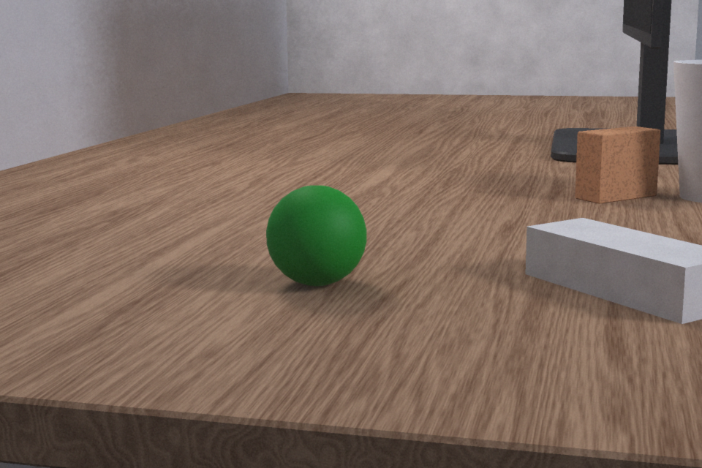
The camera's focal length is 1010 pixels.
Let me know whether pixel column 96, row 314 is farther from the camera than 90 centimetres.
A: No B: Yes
A
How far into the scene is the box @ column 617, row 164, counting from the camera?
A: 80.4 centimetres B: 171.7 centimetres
A
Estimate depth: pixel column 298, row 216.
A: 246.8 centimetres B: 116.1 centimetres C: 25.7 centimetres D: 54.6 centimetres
D
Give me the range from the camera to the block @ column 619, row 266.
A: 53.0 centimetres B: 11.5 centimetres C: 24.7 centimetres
A
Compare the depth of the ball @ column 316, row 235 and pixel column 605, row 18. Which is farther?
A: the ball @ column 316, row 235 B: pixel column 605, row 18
B
